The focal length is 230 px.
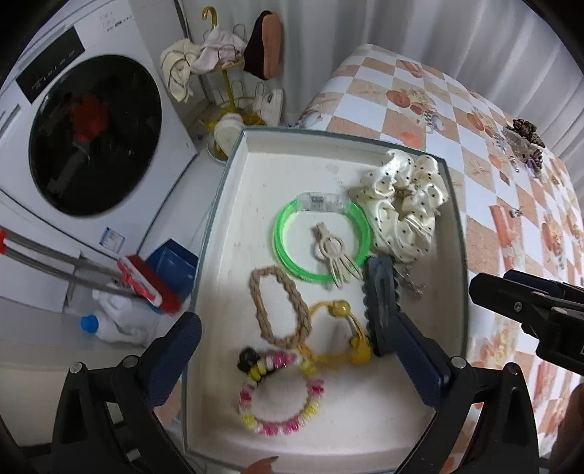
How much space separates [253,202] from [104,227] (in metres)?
0.69

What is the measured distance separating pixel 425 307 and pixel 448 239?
68 millimetres

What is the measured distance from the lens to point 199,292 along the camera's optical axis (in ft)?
0.49

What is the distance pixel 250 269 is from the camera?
182 mm

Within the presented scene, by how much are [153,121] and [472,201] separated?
879 mm

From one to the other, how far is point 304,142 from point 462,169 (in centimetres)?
21.6

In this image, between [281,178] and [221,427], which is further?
[281,178]

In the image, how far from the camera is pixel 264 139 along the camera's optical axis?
0.20 m

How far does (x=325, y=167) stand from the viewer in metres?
0.21

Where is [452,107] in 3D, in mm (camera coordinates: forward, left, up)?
(279, -294, 264)

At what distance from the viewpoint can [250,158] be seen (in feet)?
0.72

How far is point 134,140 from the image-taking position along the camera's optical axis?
1.761 feet

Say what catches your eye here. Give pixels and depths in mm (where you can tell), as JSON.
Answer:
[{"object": "washing machine", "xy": [84, 138]}, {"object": "braided band", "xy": [279, 306]}, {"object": "bangle", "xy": [364, 236]}, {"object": "white tray", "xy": [233, 175], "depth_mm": 191}, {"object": "small clip", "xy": [334, 255], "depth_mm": 173}, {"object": "scrunchie", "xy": [401, 204], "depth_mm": 180}]

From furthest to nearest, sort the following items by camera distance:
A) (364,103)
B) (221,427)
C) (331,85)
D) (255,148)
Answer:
(331,85)
(364,103)
(255,148)
(221,427)

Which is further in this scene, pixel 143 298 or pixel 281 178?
pixel 143 298

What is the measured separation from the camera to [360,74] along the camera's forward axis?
290mm

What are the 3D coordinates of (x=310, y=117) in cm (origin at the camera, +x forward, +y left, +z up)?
(25.1, -2.0, 16.6)

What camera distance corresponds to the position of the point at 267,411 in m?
0.14
